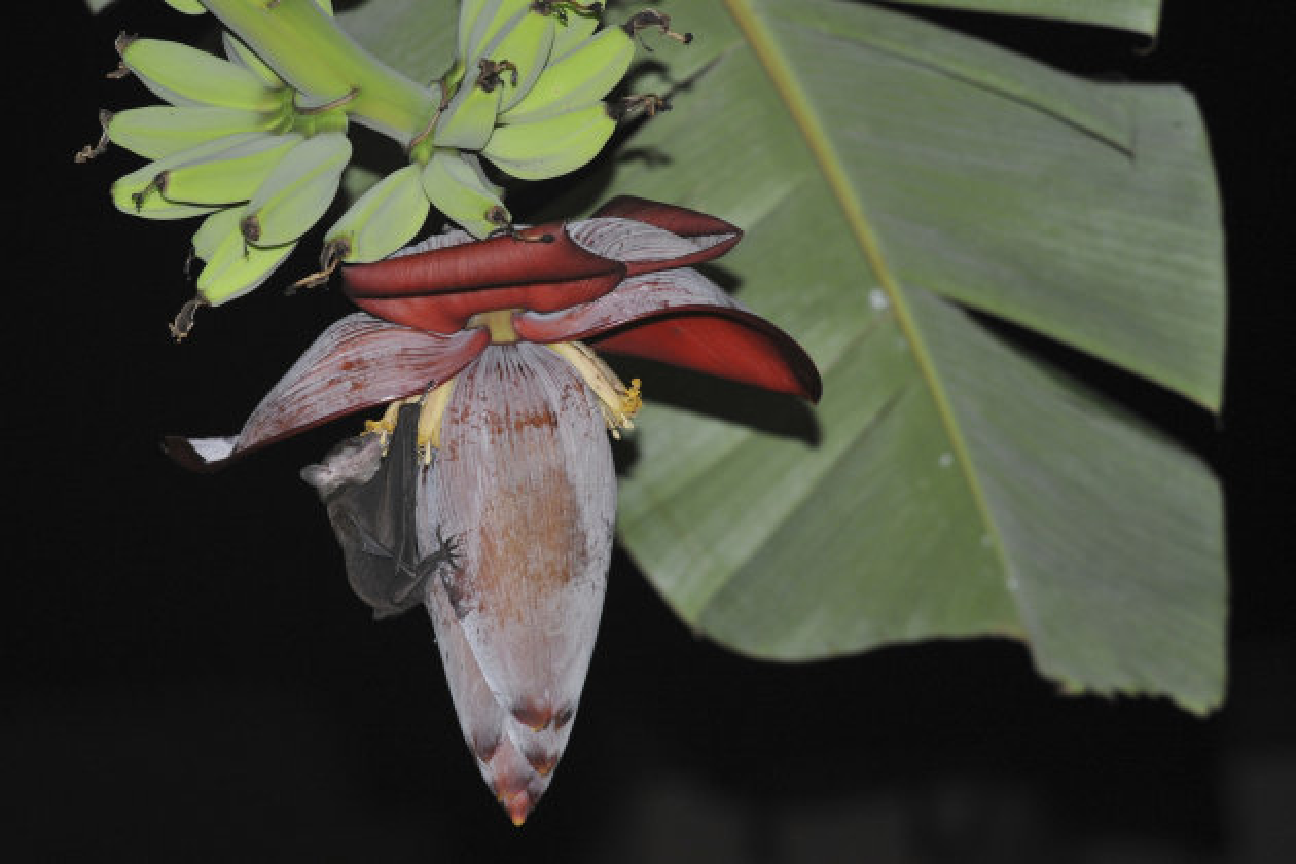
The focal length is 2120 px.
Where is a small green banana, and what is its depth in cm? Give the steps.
Location: (184, 126)
Edges: (108, 132), (289, 120)
Size in the image = sqrt((289 - 108)^2 + (132 - 120)^2) = 181 px
Physical size ≈ 7.1 cm
Depth = focal length * physical size / size in the image = 2120 * 7.1 / 181 = 83.2 cm
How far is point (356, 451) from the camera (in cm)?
79.0
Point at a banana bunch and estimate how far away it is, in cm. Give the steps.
Location: (223, 159)
Edges: (157, 40), (280, 262)
Size in the image = sqrt((280 - 157)^2 + (262 - 40)^2) = 254 px
Physical size ≈ 9.8 cm
Depth = focal length * physical size / size in the image = 2120 * 9.8 / 254 = 81.8 cm
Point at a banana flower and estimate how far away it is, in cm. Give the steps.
Location: (507, 445)
Edges: (470, 747), (618, 198)
Size in the image = sqrt((618 - 470)^2 + (747 - 198)^2) = 569 px
Physical size ≈ 20.3 cm
Depth = focal length * physical size / size in the image = 2120 * 20.3 / 569 = 75.6 cm
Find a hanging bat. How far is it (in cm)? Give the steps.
Location: (379, 515)
Edges: (365, 435), (398, 614)
Size in the image = sqrt((398 - 365)^2 + (614 - 435)^2) = 182 px
Physical size ≈ 6.8 cm
Depth = focal length * physical size / size in the image = 2120 * 6.8 / 182 = 79.2 cm
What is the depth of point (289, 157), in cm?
79.8
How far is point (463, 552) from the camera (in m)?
0.747
